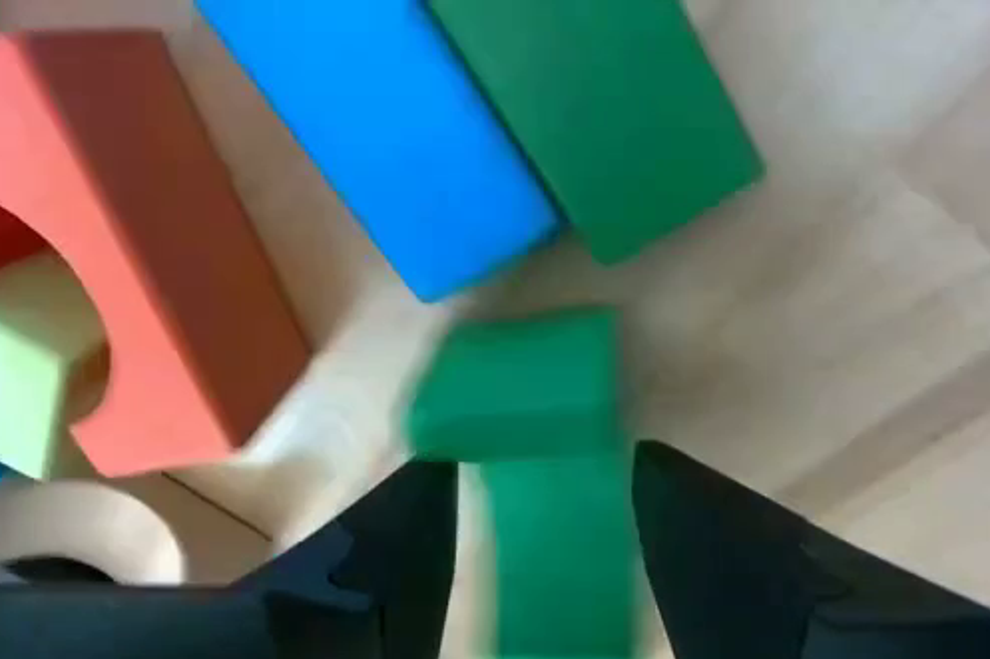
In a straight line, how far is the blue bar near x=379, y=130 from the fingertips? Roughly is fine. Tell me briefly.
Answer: I estimate 6 cm.
